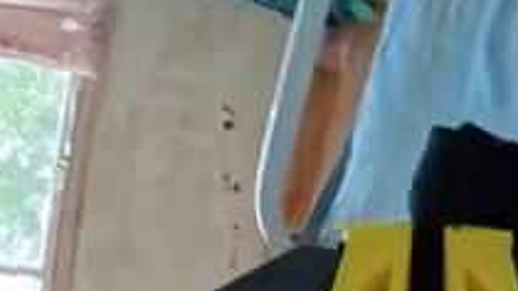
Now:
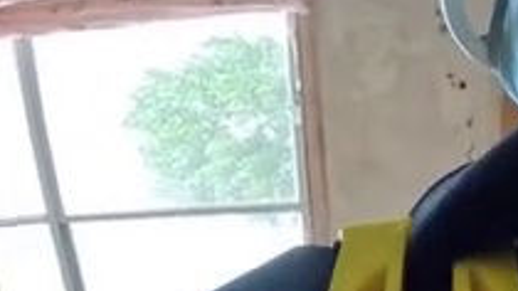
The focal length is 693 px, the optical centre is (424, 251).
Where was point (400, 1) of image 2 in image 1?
[192, 89]
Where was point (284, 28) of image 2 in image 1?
[67, 88]
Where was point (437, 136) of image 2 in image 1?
[201, 236]
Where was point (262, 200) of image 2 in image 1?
[0, 260]
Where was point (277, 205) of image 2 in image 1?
[15, 268]
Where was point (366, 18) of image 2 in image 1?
[153, 98]
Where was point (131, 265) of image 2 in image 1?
out of view
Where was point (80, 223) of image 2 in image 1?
out of view
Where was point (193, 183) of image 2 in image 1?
out of view
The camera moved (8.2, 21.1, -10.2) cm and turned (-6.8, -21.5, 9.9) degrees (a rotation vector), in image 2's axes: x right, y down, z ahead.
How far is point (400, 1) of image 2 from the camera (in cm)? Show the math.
In image 1: (192, 89)
Lens distortion: too large to triangulate
Depth by eye ≈ 360.2 cm
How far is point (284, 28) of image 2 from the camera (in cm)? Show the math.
In image 1: (67, 88)
Lens distortion: too large to triangulate
Depth by eye ≈ 370.2 cm
